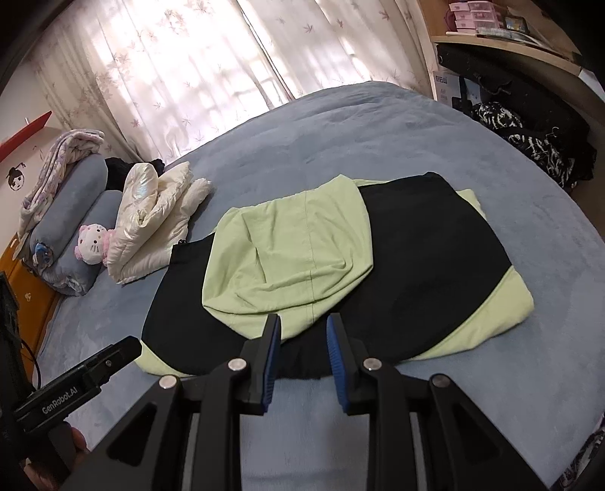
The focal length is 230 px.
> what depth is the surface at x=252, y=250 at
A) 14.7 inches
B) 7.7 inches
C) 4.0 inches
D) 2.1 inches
A
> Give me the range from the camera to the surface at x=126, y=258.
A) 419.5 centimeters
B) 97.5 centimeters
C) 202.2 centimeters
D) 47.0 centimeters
D
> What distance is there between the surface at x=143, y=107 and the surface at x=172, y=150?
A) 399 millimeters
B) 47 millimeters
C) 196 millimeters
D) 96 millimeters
A
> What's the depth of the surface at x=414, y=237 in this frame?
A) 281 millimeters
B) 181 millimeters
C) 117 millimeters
A
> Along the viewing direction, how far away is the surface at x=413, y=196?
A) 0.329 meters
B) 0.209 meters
A
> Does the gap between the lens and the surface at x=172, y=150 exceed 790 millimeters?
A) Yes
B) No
A
